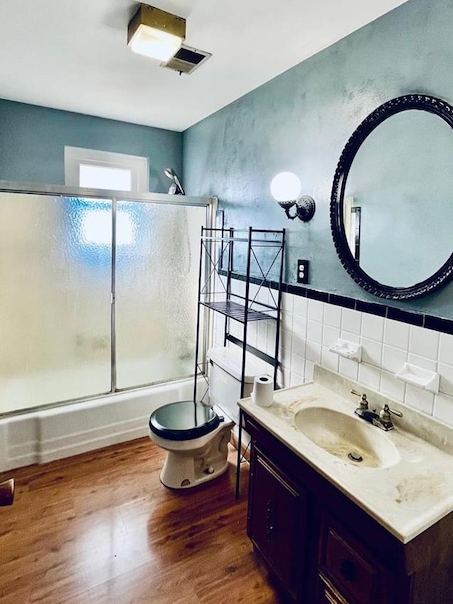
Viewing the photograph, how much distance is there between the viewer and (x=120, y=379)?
2.63 meters

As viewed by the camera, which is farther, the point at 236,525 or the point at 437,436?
the point at 236,525

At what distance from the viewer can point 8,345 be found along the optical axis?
223 cm

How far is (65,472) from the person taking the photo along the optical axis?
7.31 ft

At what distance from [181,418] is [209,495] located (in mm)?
437

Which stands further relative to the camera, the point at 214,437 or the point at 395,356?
the point at 214,437

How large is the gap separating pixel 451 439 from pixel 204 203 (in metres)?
2.06

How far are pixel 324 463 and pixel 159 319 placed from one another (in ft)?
5.80

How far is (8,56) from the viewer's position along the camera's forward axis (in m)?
1.72

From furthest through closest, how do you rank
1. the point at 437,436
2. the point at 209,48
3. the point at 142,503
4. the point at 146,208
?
the point at 146,208 > the point at 142,503 > the point at 209,48 > the point at 437,436

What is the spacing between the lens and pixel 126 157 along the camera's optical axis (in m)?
2.84

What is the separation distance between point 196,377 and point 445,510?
1.74 meters

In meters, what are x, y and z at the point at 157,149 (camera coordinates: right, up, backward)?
(-0.61, 1.35, -2.94)

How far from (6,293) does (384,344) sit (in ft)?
7.04

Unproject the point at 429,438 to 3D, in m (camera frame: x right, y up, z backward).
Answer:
(0.72, -0.47, -1.32)

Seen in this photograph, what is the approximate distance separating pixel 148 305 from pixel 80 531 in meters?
1.37

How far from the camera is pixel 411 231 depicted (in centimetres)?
132

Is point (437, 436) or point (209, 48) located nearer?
point (437, 436)

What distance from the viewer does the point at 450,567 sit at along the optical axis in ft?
3.66

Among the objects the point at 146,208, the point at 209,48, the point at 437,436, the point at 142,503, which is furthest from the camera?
the point at 146,208

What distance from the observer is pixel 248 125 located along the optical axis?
2157 millimetres

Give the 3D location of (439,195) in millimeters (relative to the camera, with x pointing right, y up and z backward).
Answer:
(751, 384, -1217)

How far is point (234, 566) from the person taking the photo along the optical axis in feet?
5.48
